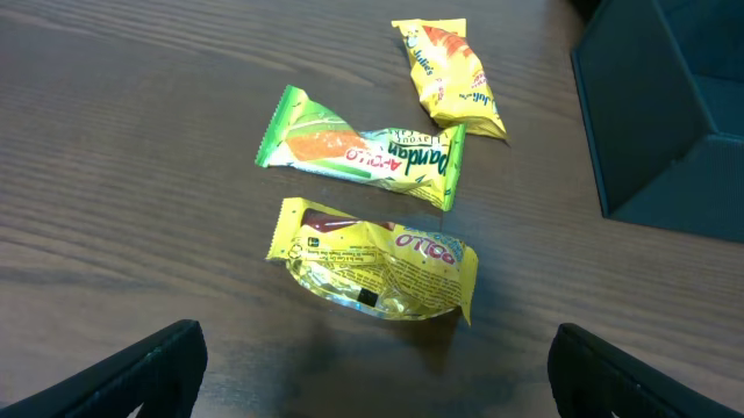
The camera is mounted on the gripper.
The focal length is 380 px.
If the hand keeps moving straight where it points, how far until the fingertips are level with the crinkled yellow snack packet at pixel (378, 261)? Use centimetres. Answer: 8.8
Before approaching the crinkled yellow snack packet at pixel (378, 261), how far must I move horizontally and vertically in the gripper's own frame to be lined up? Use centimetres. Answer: right by 0.2 / down by 3.5
